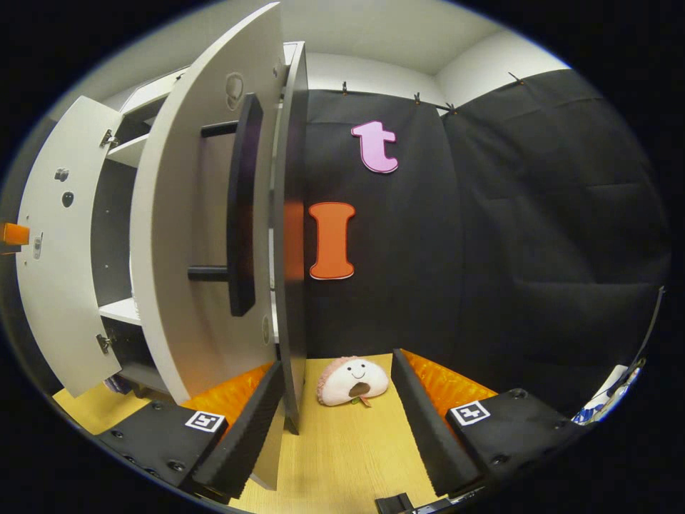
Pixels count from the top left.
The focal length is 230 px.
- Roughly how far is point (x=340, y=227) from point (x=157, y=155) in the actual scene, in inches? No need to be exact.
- 31 in
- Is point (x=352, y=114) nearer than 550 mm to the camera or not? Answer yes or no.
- no
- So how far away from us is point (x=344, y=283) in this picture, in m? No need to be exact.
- Estimated at 0.87 m.
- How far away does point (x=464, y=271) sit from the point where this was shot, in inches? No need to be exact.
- Around 36 in.
